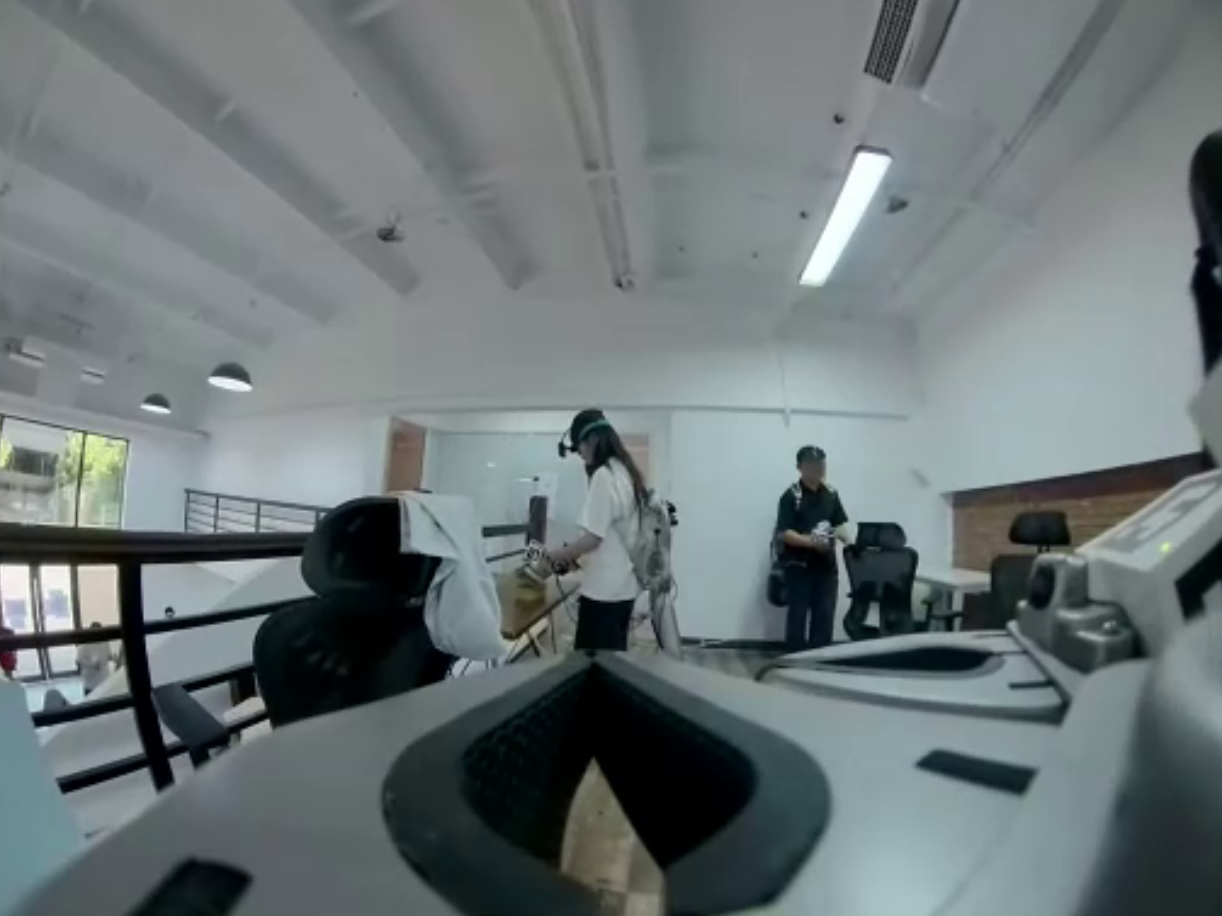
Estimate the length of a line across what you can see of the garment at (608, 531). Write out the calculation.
Physical size ≈ 59.5 cm
Edge pixels: (606, 465), (611, 601)
Size in pixels = √((611 - 606)² + (601 - 465)²) = 136 px
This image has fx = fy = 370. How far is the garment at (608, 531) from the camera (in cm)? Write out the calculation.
Depth = focal length · physical size / size in pixels = 370 · 59.5 / 136 = 161.9 cm
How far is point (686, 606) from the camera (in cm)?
325.9
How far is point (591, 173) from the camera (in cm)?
202.5
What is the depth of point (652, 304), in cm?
339.2
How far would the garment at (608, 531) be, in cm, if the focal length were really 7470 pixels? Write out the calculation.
Depth = focal length · physical size / size in pixels = 7470 · 59.5 / 136 = 3268.1 cm
